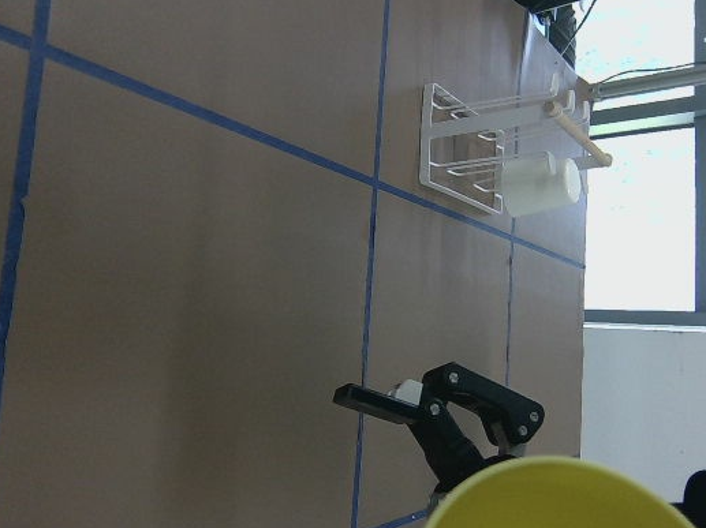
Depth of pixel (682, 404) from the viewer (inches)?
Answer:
88.5 in
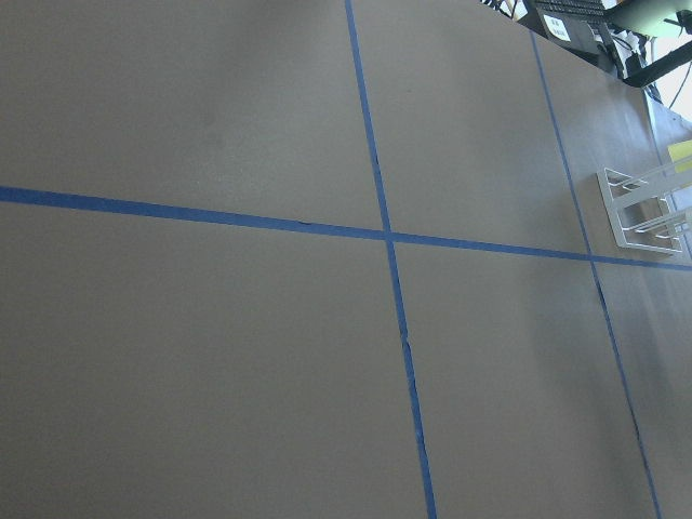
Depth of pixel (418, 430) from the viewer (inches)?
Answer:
17.6 in
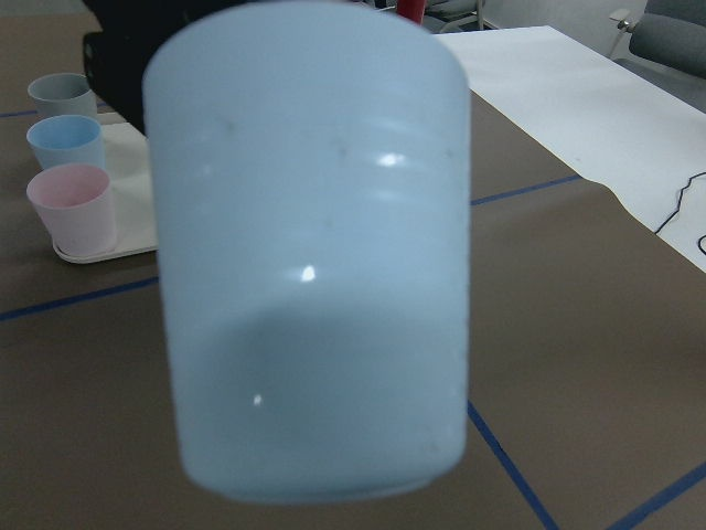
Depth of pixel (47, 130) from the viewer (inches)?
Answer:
23.3 in
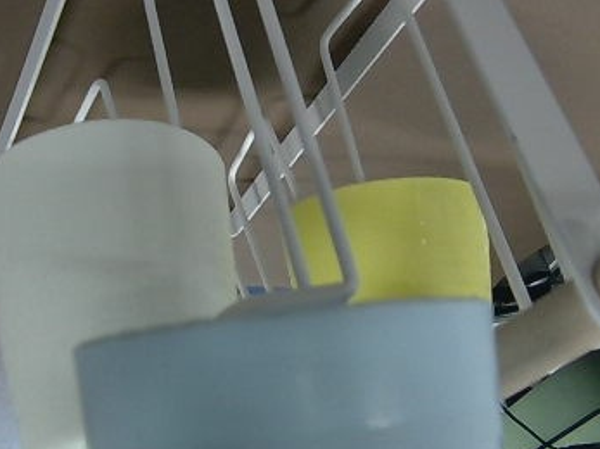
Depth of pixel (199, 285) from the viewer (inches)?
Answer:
7.9 in
